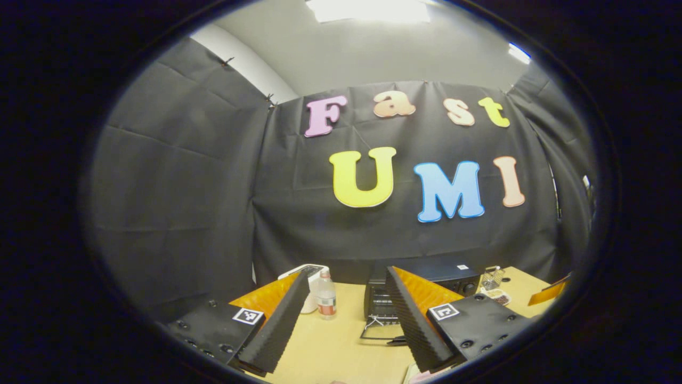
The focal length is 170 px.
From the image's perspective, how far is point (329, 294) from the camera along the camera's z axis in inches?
17.54

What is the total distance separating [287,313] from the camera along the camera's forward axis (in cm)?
8.1

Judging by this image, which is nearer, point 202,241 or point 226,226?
point 202,241

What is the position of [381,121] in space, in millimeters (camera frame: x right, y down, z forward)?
(243, -506, 924)

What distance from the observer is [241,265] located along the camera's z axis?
2.457 feet

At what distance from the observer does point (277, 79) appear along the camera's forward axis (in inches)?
82.88

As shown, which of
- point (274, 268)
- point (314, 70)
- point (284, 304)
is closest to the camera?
point (284, 304)

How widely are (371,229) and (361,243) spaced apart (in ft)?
0.295

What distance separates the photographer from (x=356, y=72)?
6.650 ft

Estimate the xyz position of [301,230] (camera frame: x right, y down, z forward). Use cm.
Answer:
(-21.3, 21.6, 87.6)

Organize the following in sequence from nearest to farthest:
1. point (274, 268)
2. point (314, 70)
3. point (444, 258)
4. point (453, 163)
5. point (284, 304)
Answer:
point (284, 304) < point (444, 258) < point (453, 163) < point (274, 268) < point (314, 70)

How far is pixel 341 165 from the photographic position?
90.3cm

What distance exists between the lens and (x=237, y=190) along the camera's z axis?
2.808 ft

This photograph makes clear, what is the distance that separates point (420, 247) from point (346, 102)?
1143 mm

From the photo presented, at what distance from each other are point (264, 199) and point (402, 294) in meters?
1.007

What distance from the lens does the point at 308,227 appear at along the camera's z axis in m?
0.868

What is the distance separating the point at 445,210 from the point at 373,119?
726 millimetres

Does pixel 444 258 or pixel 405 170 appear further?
pixel 405 170

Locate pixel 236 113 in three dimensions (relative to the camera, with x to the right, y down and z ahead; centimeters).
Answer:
(-71.6, -63.7, 88.2)

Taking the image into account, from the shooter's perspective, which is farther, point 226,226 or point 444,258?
point 226,226

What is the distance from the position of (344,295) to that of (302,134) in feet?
3.593

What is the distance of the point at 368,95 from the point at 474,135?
78.5 cm

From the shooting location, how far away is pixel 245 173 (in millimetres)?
937
